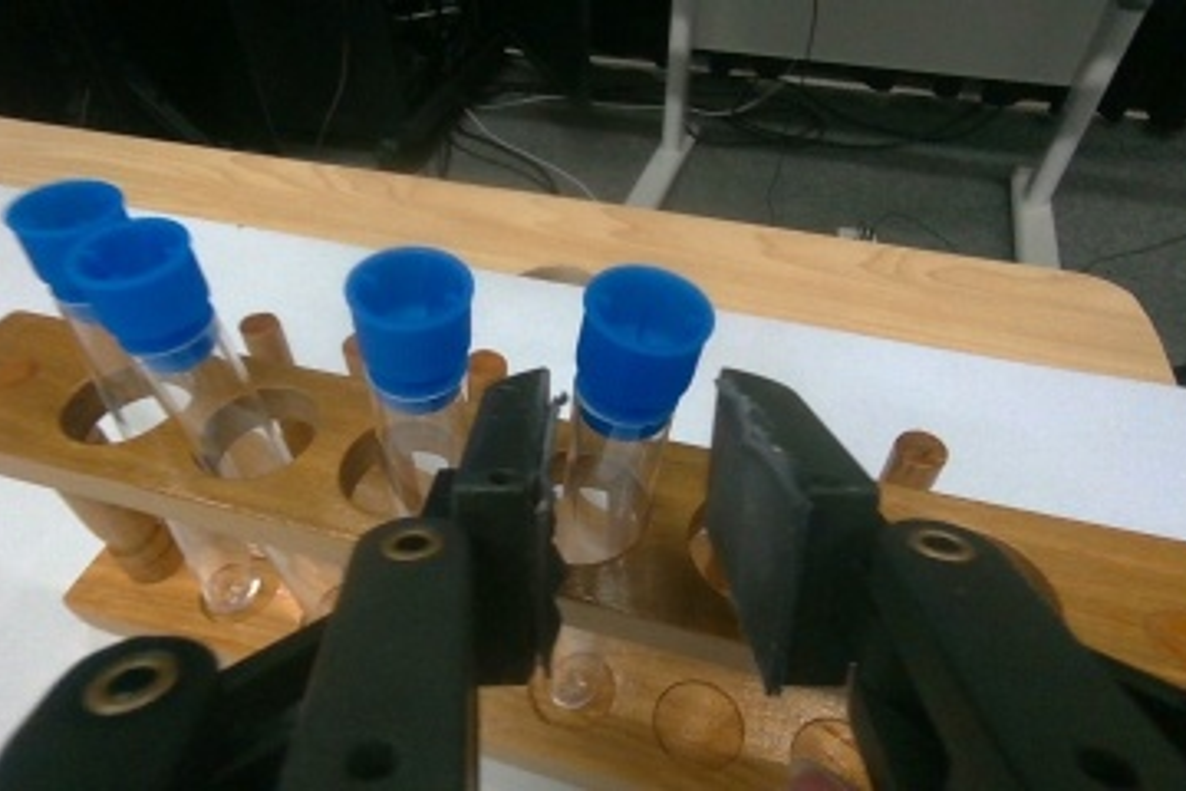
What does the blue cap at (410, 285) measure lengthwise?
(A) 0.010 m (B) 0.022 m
B
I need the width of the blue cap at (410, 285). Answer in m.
0.014 m
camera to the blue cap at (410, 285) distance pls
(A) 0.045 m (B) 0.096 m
B
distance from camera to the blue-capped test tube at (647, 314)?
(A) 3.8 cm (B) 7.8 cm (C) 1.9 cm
B
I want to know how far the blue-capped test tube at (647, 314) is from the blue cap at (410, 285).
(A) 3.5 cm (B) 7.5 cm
A
